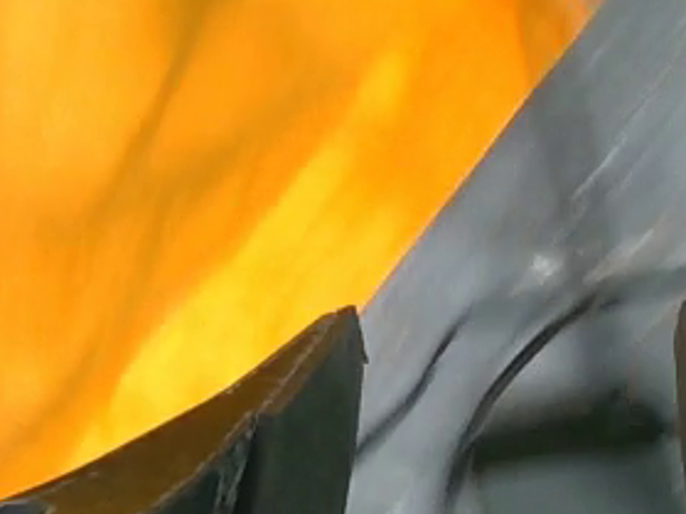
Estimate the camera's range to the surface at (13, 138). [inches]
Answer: 6.5 in
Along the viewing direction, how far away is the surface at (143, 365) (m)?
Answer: 0.299 m
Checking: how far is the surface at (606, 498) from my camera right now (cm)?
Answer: 23.9 cm
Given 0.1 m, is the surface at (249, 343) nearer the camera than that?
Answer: no
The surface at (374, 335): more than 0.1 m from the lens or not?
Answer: yes
